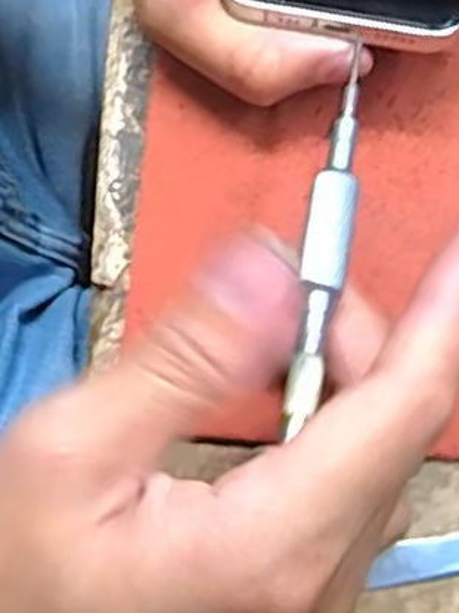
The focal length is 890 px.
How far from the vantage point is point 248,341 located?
0.18 m

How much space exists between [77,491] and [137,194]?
0.12 m

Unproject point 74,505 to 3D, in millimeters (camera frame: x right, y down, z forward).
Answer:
(-30, 39, 175)

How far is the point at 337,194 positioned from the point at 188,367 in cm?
6.5

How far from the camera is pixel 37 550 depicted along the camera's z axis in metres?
0.17

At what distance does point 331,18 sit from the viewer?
9.63 inches

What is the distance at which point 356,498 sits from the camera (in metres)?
0.17

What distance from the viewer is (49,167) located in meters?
0.47

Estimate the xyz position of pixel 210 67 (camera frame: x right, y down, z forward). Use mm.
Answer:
(-5, -68, 255)

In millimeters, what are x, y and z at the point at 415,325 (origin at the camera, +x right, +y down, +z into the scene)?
(39, 4, 185)

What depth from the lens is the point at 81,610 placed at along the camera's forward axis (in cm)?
17.0

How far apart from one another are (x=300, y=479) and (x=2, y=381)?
276 mm

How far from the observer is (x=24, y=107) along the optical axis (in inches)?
18.12

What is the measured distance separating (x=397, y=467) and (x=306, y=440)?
0.02 metres

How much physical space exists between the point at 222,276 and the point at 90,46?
1.077 feet

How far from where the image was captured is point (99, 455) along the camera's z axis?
0.18 m

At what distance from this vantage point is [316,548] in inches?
6.62
